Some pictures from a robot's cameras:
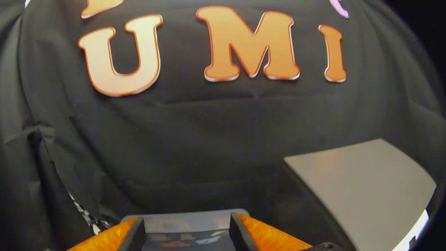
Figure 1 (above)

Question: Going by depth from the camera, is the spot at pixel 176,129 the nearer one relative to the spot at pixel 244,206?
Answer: yep

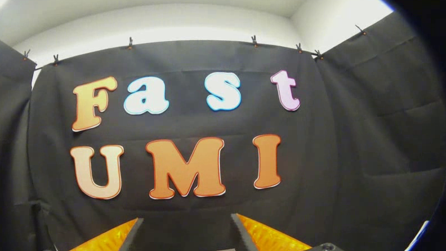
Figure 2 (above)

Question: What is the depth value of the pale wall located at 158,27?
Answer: 125.2cm, roughly.

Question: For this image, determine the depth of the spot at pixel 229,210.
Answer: It's 83.3cm away.

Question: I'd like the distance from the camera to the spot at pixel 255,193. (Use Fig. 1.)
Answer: The depth is 81.0cm.

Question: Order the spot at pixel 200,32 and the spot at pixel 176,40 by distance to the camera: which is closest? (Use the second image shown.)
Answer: That's the spot at pixel 176,40.

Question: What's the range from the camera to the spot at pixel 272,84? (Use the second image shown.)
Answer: It's about 118.0cm away.

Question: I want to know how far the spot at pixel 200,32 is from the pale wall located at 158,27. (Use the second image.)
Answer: Looks like 34.8cm.

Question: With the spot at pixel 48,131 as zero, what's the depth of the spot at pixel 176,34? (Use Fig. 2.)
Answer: 55.4cm farther.

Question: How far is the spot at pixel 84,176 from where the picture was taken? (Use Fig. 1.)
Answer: About 61.1cm.

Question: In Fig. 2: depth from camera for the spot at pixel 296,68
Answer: Estimated at 139.0cm.

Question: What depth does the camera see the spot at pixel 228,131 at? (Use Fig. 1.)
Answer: Close to 68.5cm.

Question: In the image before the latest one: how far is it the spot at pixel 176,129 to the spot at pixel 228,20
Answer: Roughly 50.7cm.

